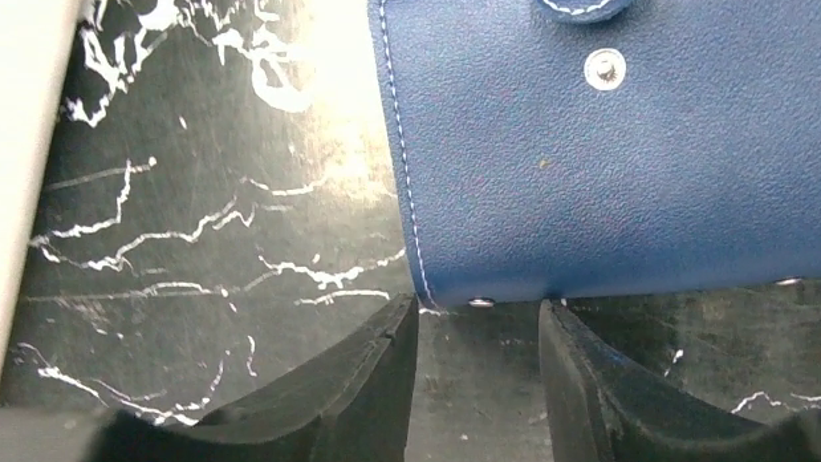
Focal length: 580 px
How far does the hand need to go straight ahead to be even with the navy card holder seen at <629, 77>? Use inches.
0.8 inches.
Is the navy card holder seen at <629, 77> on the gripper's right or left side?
Right.
